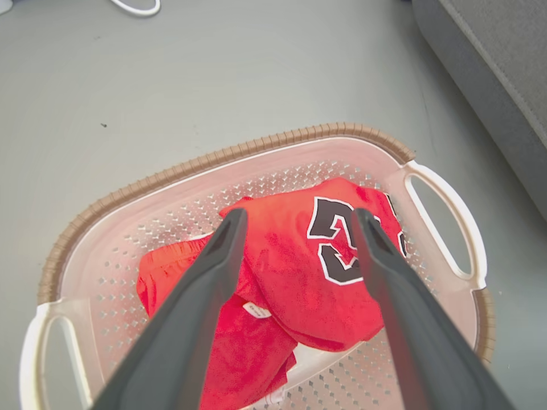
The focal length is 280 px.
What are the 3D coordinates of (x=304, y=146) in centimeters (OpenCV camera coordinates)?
(2.7, -5.1, 24.2)

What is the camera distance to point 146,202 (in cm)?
23.0

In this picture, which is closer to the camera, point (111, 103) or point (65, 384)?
point (65, 384)

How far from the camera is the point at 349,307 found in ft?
0.743

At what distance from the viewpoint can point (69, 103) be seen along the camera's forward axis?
1.352 feet

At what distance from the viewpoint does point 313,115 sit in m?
0.423

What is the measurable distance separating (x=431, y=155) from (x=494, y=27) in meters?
0.181

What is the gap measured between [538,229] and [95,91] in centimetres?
69.0

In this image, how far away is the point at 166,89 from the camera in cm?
42.5

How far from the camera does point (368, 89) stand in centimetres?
44.2

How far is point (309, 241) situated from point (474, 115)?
16.45 inches

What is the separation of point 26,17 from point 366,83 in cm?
55.3

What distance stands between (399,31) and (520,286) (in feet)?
1.564

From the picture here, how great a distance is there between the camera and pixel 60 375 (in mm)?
312

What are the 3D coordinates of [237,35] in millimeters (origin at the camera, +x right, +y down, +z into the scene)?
(-60, -282, 461)

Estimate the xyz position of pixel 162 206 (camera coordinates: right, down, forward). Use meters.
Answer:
(-0.091, 0.001, 0.245)

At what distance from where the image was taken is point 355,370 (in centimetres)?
27.2

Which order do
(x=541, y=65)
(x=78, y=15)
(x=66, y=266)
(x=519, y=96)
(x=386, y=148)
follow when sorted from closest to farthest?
1. (x=66, y=266)
2. (x=386, y=148)
3. (x=541, y=65)
4. (x=519, y=96)
5. (x=78, y=15)

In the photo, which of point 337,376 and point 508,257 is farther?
point 508,257

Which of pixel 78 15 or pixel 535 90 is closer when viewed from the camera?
pixel 535 90

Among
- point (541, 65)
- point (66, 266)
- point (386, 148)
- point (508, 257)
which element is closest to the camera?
point (66, 266)

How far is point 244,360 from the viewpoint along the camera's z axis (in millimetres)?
262

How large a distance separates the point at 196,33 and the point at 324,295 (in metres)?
0.454
